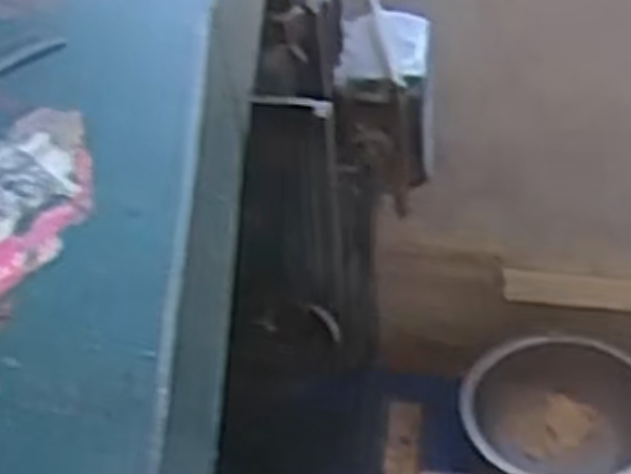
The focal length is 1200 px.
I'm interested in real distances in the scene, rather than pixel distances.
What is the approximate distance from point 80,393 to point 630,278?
2.748 ft

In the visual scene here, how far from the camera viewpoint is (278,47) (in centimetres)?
73.0

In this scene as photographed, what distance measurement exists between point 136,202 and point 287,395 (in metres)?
0.703

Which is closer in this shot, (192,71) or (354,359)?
(192,71)

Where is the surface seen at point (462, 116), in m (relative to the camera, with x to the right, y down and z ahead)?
(0.124, -0.102, 1.016)

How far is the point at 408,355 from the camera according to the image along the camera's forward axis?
47.23 inches

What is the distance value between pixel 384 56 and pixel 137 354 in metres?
0.465

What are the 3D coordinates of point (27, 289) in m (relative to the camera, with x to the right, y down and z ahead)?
(-0.092, 0.017, 0.391)

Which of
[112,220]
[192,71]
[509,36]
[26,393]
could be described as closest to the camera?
[26,393]

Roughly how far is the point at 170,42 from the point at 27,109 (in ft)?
0.205

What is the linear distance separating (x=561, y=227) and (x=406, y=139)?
34.5 centimetres

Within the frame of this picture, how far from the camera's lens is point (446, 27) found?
3.134ft

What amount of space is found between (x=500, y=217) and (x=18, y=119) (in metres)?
0.698

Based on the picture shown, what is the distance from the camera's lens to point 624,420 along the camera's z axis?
3.607 ft

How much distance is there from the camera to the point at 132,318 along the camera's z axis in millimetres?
382

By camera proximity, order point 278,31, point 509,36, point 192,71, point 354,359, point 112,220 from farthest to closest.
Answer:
1. point 354,359
2. point 509,36
3. point 278,31
4. point 192,71
5. point 112,220

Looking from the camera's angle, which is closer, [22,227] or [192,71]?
[22,227]

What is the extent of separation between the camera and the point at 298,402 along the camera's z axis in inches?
43.29

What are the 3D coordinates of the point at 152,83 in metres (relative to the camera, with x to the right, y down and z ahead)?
(-0.061, -0.057, 0.460)

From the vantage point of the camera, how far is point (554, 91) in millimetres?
996

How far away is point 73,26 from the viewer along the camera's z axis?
48.3 centimetres

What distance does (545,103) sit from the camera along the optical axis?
1005 mm
